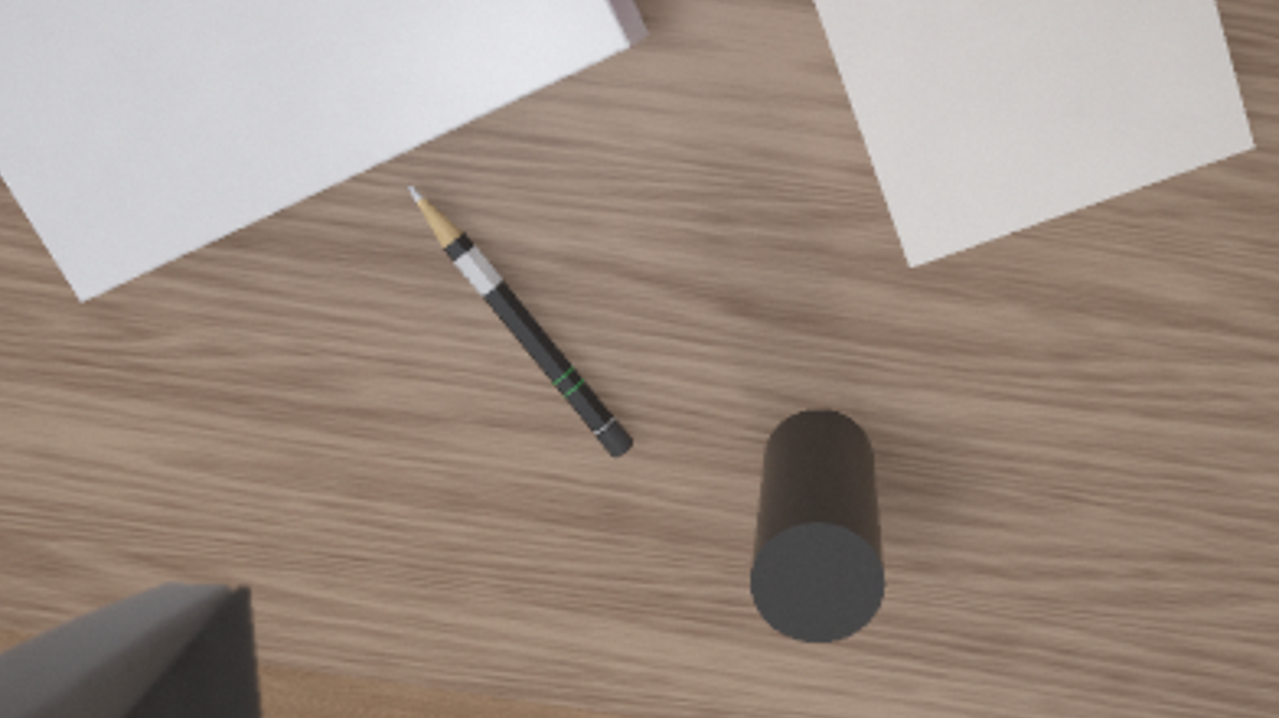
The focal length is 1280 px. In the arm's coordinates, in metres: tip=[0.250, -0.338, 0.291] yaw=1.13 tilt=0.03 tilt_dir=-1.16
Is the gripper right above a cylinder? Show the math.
Cylinder: pixel (817, 530)
Where the gripper would land: (812, 117)
Offset right in the image ≈ 0.005 m
Offset up in the image ≈ -0.099 m
Image right, in the arm's axes = (cos(yaw), sin(yaw)) = (cos(1.13), sin(1.13)) = (0.427, 0.904)
Image up, in the arm's axes = (-sin(yaw), cos(yaw)) = (-0.904, 0.427)
Move = offset right · image right + offset up · image up = 0.005 · (0.427, 0.904) + (-0.099) · (-0.904, 0.427) = (0.092, -0.038) m
Target = tip + move = (0.250, -0.338) + (0.092, -0.038) = (0.342, -0.376) m
Length of the move = √(0.092² + (-0.038)²) = 0.100 m
Lined up (within 0.02 m)? 0.100 ≥ 0.02, so no
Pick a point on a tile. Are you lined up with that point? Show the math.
Tile: pixel (1026, 27)
Where the gripper would land: (812, 117)
Offset right in the image ≈ 0.062 m
Offset up in the image ≈ 0.029 m
Image right, in the arm's axes = (cos(yaw), sin(yaw)) = (cos(1.13), sin(1.13)) = (0.427, 0.904)
Image up, in the arm's axes = (-sin(yaw), cos(yaw)) = (-0.904, 0.427)
Move = offset right · image right + offset up · image up = 0.062 · (0.427, 0.904) + 0.029 · (-0.904, 0.427) = (0.000, 0.068) m
Target = tip + move = (0.250, -0.338) + (0.000, 0.068) = (0.250, -0.270) m
Length of the move = √(0.000² + 0.068²) = 0.068 m
Lined up (within 0.02 m)? 0.068 ≥ 0.02, so no
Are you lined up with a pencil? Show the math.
Pencil: pixel (526, 331)
Where the gripper would land: (812, 117)
Offset right in the image ≈ -0.088 m
Offset up in the image ≈ -0.070 m
Image right, in the arm's axes = (cos(yaw), sin(yaw)) = (cos(1.13), sin(1.13)) = (0.427, 0.904)
Image up, in the arm's axes = (-sin(yaw), cos(yaw)) = (-0.904, 0.427)
Move = offset right · image right + offset up · image up = -0.088 · (0.427, 0.904) + (-0.070) · (-0.904, 0.427) = (0.026, -0.109) m
Target = tip + move = (0.250, -0.338) + (0.026, -0.109) = (0.276, -0.447) m
Length of the move = √(0.026² + (-0.109)²) = 0.112 m
Lined up (within 0.02 m)? 0.112 ≥ 0.02, so no
